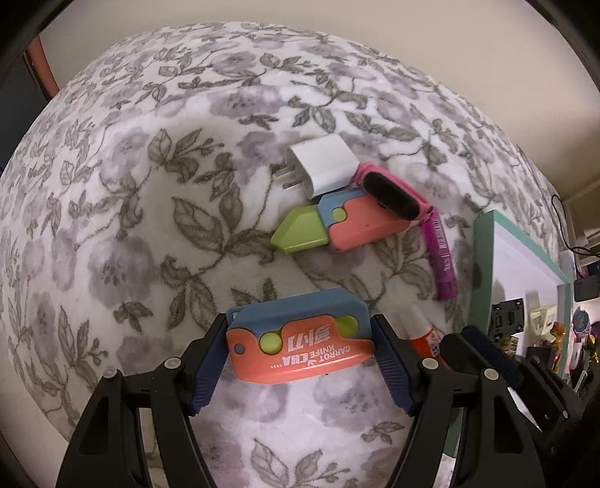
* **distance the spot at pixel (x=343, y=188) to the spot at pixel (x=138, y=126) (cm):** 22
* **the spot at pixel (x=441, y=176)–the spot at pixel (x=315, y=102) distance (cm):** 15
* **camera range to the spot at pixel (x=343, y=188) (cm):** 16
* **range to the spot at pixel (x=138, y=126) (cm):** 17
